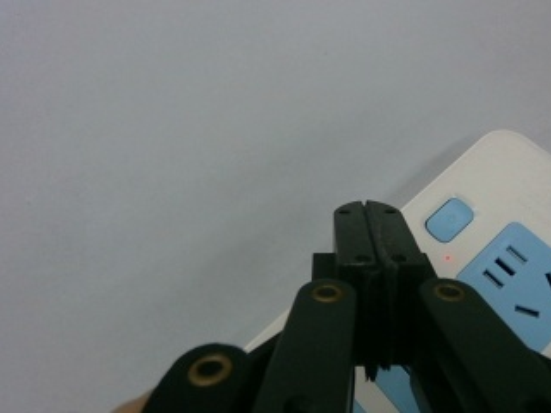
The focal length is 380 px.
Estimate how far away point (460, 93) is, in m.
0.20
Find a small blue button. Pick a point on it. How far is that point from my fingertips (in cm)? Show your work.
Where the fingertips would meet: at (366, 231), depth ≈ 11.4 cm
Small blue button: at (451, 219), depth ≈ 14.1 cm
Forward = object depth - fingertip depth = 14.1 - 11.4 = 2.7 cm
Right of the fingertips ≈ 3.5 cm
Down from the fingertips ≈ -0.3 cm
Straight-line distance = √(forward² + right² + down²) = √(2.7² + 3.5² + (-0.3)²) = 4.4 cm
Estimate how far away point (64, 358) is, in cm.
15.9
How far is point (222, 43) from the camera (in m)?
0.23
